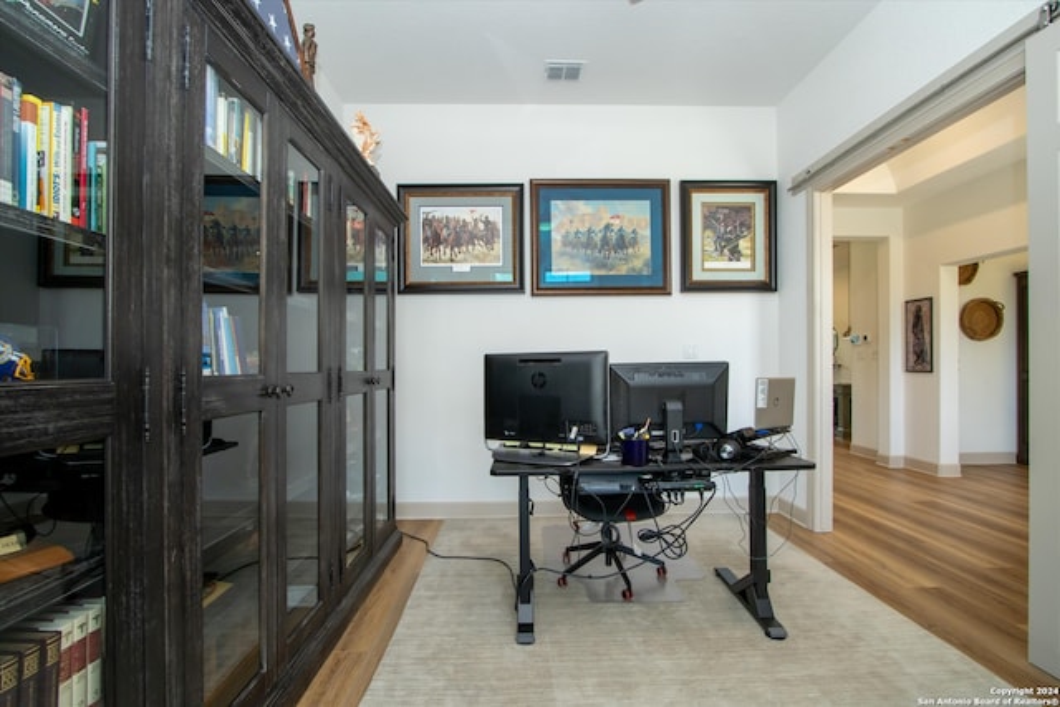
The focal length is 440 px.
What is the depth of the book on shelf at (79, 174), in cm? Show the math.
Opposite edges: (81, 107), (79, 226)
Physical size: about 25.6 cm
Size in pixels = sqrt((81 - 79)^2 + (226 - 107)^2) = 119 px
Distance from the camera = focal length * physical size / size in pixels = 440 * 25.6 / 119 = 94.7 cm
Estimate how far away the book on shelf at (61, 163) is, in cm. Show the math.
Opposite edges: (64, 105), (61, 220)
Physical size: about 24.3 cm
Size in pixels = sqrt((64 - 61)^2 + (220 - 105)^2) = 115 px
Distance from the camera = focal length * physical size / size in pixels = 440 * 24.3 / 115 = 93.0 cm
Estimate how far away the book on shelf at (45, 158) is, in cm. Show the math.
Opposite edges: (46, 101), (46, 215)
Physical size: about 23.5 cm
Size in pixels = 215 - 101 = 114 px
Distance from the camera = focal length * physical size / size in pixels = 440 * 23.5 / 114 = 90.7 cm
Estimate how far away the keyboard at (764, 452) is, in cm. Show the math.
Opposite edges: (741, 448), (795, 453)
Physical size: about 26.0 cm
Size in pixels = sqrt((795 - 741)^2 + (453 - 448)^2) = 54 px
Distance from the camera = focal length * physical size / size in pixels = 440 * 26.0 / 54 = 211.9 cm
